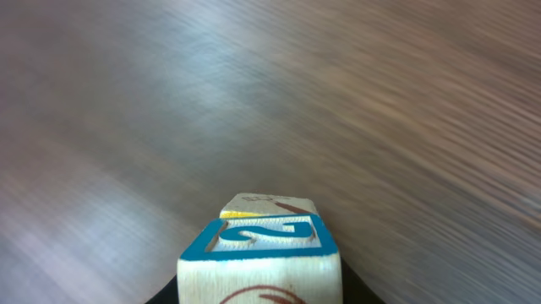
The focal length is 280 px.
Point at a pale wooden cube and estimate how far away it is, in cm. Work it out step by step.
Position in the image: (262, 260)
Opposite edges: (179, 259), (340, 259)
Span in pixels = 340 - 179 = 161 px
True span: about 3.8 cm
Depth = focal length * true span / span in pixels = 280 * 3.8 / 161 = 6.6 cm
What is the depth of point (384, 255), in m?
0.119
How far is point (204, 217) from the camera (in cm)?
13.3
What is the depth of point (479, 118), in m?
0.116
